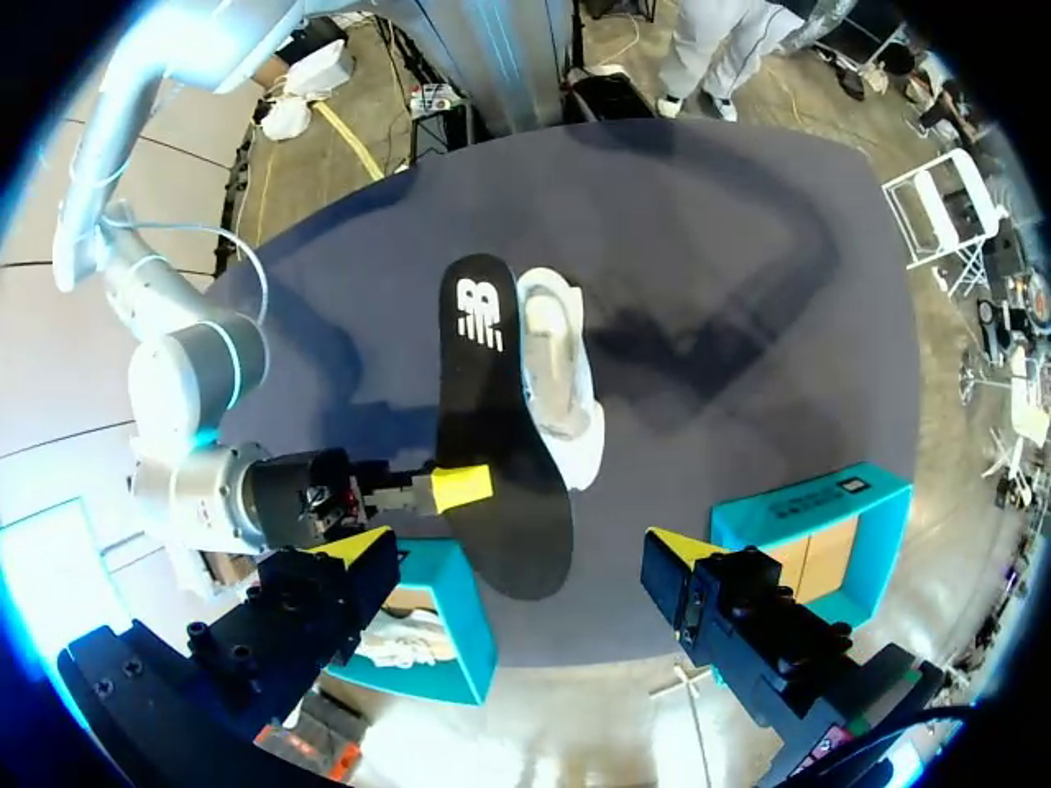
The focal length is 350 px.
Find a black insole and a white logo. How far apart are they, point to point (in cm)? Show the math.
Black insole: pixel (516, 534), depth ≈ 22.9 cm
White logo: pixel (477, 296), depth ≈ 24.1 cm
Difference in the image plane ≈ 17.0 cm
Depth difference = 24.1 − 22.9 = 1.2 cm
Straight-line distance = √(difference in the image plane² + depth difference²) = √(17.0² + 1.2²) = 17.0 cm
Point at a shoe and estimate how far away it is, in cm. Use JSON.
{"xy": [567, 414], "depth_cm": 39.2}
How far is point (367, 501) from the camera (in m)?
0.21
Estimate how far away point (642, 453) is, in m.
0.48
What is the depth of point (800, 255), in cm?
39.5
